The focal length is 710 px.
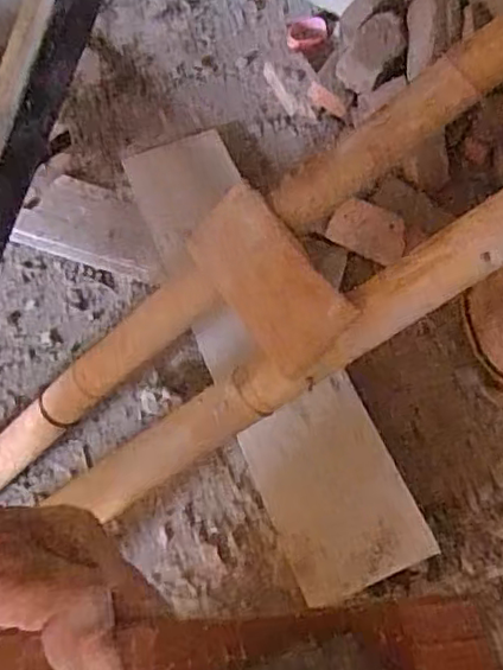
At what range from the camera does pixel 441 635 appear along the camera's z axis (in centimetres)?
25.7

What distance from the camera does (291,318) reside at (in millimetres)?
718

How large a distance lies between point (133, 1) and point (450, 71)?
116.5cm

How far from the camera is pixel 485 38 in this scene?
0.651 meters

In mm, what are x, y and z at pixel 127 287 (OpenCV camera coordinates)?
(-219, -88, 1262)

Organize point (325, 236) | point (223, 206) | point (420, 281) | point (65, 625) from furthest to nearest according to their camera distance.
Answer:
point (325, 236) > point (223, 206) > point (420, 281) > point (65, 625)

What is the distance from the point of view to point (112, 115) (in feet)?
4.872

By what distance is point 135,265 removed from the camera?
1.270 metres

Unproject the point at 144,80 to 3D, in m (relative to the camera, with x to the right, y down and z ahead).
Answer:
(-0.231, -0.554, 1.503)

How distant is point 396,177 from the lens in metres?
1.327

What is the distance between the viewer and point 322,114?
4.711 feet

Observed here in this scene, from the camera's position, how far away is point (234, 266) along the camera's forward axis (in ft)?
2.474

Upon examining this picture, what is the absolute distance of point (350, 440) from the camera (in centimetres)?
111.7

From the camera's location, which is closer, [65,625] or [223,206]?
[65,625]

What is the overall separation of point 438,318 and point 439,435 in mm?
195

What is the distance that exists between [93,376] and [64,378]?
0.041 meters

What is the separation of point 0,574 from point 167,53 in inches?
57.11

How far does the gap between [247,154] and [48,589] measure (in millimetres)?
1206

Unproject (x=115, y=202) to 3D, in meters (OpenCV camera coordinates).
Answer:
(-0.254, -0.252, 1.322)

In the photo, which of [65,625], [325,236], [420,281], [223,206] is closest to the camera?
[65,625]

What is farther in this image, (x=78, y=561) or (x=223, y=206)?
(x=223, y=206)

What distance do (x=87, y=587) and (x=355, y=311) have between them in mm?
495
